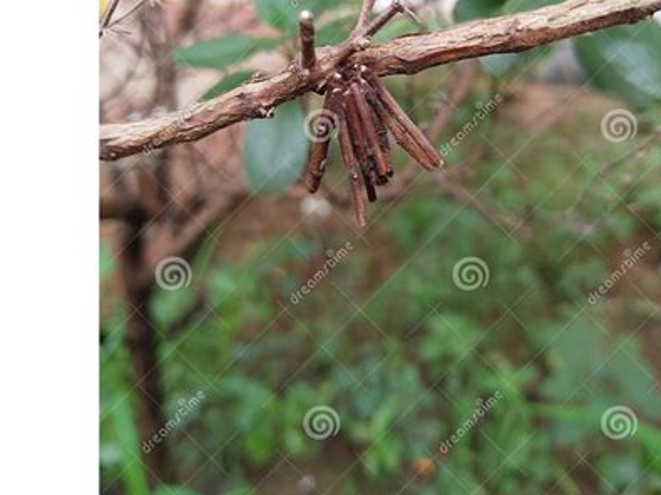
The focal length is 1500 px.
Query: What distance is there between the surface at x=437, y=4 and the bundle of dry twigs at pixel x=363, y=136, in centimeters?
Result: It comes to 18.1 cm.
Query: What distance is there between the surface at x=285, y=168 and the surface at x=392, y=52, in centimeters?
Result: It comes to 11.0 cm.
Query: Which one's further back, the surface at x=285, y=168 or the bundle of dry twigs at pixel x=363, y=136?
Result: That's the surface at x=285, y=168.
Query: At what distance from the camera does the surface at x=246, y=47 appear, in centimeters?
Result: Around 50.6 cm.
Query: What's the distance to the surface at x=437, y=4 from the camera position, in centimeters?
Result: Looks like 57.0 cm.
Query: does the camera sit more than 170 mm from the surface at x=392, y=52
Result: yes
